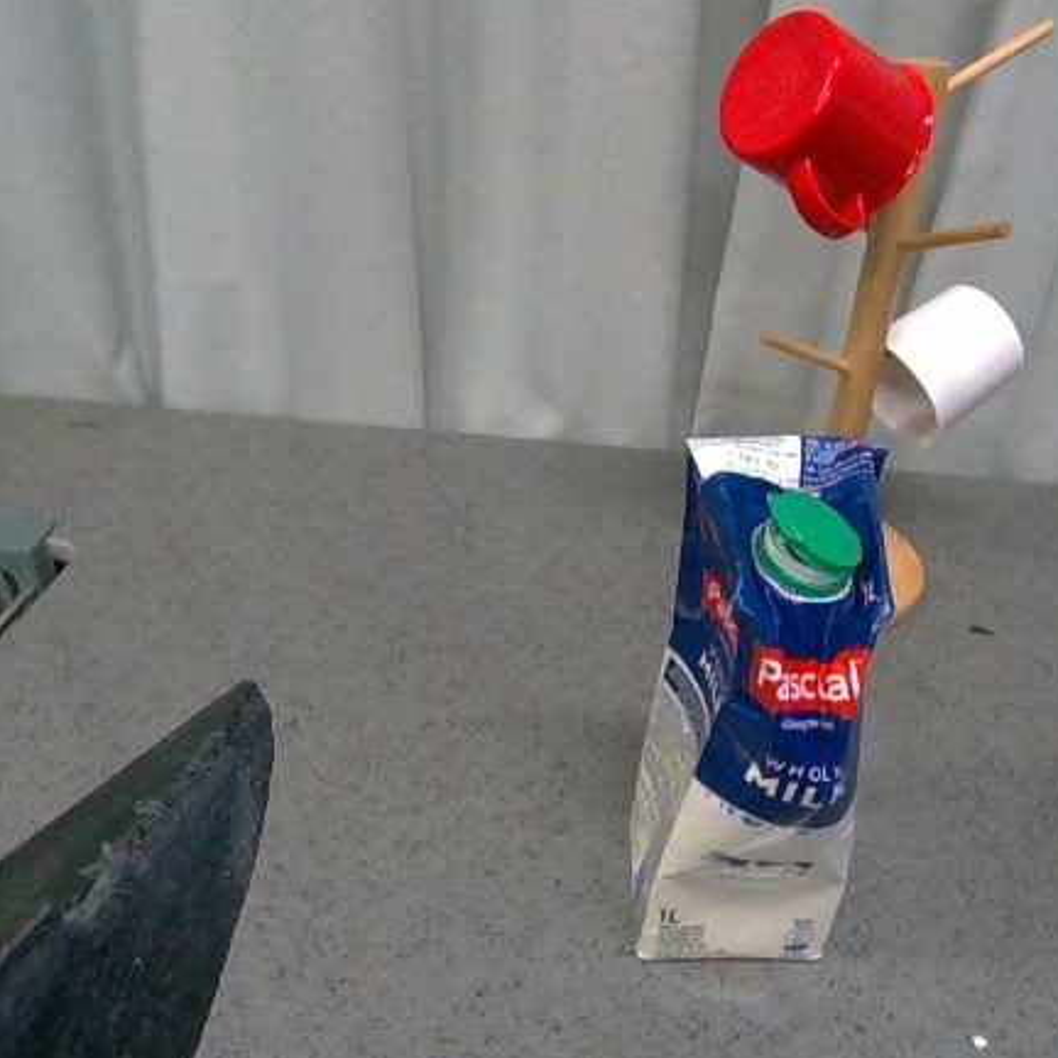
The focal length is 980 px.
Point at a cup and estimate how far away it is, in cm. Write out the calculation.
Pixel: (956, 348)
Opposite edges: (877, 415), (1001, 307)
Span in the image = sqrt((1001 - 877)^2 + (415 - 307)^2) = 164 px
Physical span: about 8.7 cm
Distance = focal length * physical span / span in the image = 980 * 8.7 / 164 = 52.0 cm
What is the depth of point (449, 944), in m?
0.381
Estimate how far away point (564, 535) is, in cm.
62.5
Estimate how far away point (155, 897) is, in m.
0.077
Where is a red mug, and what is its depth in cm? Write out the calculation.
Pixel: (819, 111)
Opposite edges: (749, 41), (903, 185)
Span in the image = sqrt((903 - 749)^2 + (185 - 41)^2) = 211 px
Physical span: about 9.2 cm
Distance = focal length * physical span / span in the image = 980 * 9.2 / 211 = 42.7 cm
